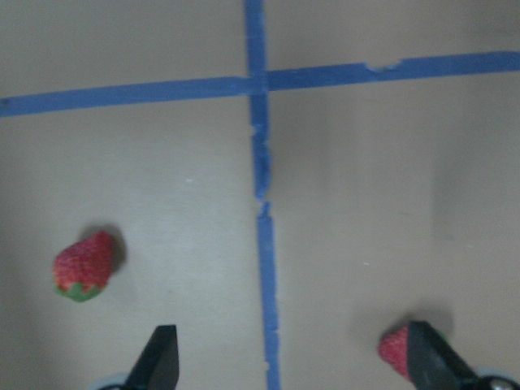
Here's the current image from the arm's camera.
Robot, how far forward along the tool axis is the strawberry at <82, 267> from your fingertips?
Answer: Approximately 4.7 cm.
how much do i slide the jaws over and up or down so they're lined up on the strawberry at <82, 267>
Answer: Go 11.1 cm to the left and 1.4 cm up.
